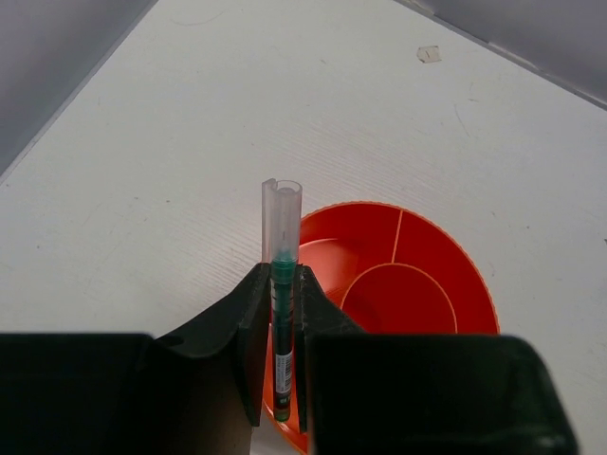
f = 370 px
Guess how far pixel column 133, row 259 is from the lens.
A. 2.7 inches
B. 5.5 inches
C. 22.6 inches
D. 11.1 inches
D. 11.1 inches
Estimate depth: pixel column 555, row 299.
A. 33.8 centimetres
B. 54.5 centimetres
A. 33.8 centimetres
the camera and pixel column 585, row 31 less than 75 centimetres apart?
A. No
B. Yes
B. Yes
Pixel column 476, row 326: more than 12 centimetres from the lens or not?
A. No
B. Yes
B. Yes
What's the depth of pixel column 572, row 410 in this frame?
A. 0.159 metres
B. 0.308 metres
B. 0.308 metres
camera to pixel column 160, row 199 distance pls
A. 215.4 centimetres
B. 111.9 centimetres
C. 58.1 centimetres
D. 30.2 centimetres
D. 30.2 centimetres
